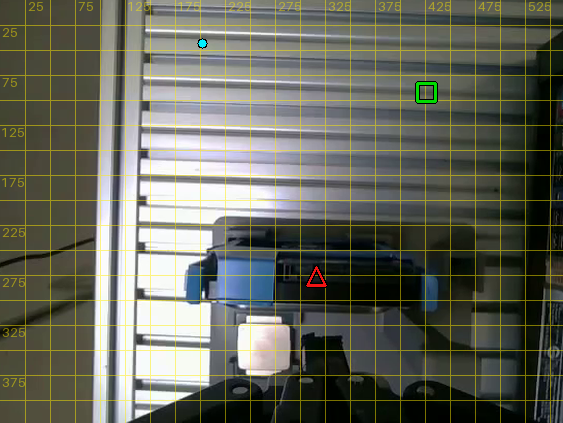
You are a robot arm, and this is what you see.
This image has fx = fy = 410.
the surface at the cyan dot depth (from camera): 34.6 centimeters
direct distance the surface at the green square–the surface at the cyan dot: 18.9 centimeters
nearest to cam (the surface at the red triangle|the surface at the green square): the surface at the red triangle
